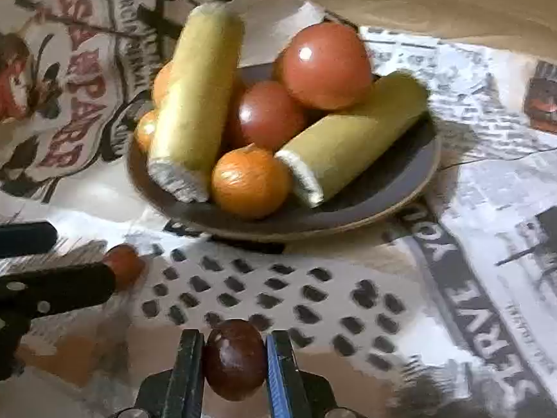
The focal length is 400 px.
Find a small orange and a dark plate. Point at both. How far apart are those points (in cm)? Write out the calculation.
Small orange: pixel (250, 179), depth ≈ 18.4 cm
Dark plate: pixel (403, 170), depth ≈ 20.3 cm
Offset across the image ≈ 8.7 cm
Depth offset = 20.3 − 18.4 = 1.9 cm
Distance = √(offset across the image² + depth offset²) = √(8.7² + 1.9²) = 8.9 cm
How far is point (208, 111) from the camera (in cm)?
19.3
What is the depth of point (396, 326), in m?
0.155
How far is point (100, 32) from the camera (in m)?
0.298
